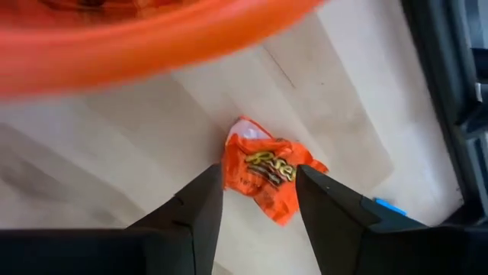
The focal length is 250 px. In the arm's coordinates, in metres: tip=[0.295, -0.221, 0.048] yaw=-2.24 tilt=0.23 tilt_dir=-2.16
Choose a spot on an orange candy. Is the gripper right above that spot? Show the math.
Orange candy: pixel (266, 172)
Going straight down, the gripper lands at: (242, 142)
Error right in the image ≈ 0.015 m
Error up in the image ≈ -0.021 m
Image right, in the arm's axes = (cos(yaw), sin(yaw)) = (cos(-2.24), sin(-2.24)) = (-0.620, -0.784)
Image up, in the arm's axes = (-sin(yaw), cos(yaw)) = (0.784, -0.620)
Move = error right * image right + error up * image up = 0.015 * (-0.620, -0.784) + (-0.021) * (0.784, -0.620) = (-0.026, 0.001) m
Goal = tip + move = (0.295, -0.221) + (-0.026, 0.001) = (0.269, -0.220) m
Length of the move = sqrt((-0.026)^2 + 0.001^2) = 0.026 m
Lined up (within 0.02 m)? 0.026 >= 0.02, so no
